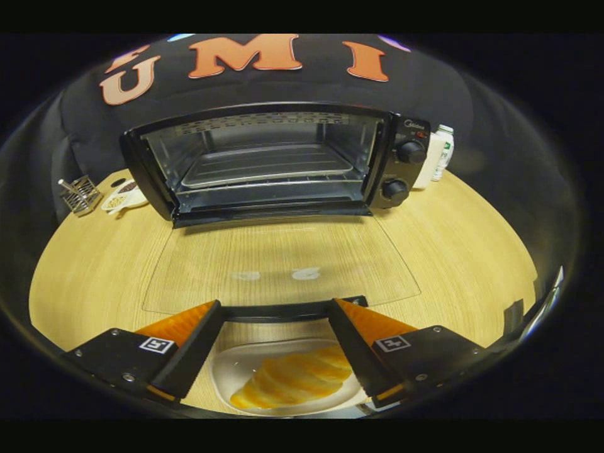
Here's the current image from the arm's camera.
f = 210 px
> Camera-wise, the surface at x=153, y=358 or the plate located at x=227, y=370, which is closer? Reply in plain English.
The surface at x=153, y=358 is the nearer one.
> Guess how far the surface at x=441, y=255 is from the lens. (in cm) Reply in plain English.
26.9 centimetres or so.
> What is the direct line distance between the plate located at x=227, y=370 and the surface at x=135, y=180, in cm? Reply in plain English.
27.6 centimetres or so.
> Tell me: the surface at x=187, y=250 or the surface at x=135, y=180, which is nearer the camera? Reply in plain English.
The closer one is the surface at x=135, y=180.
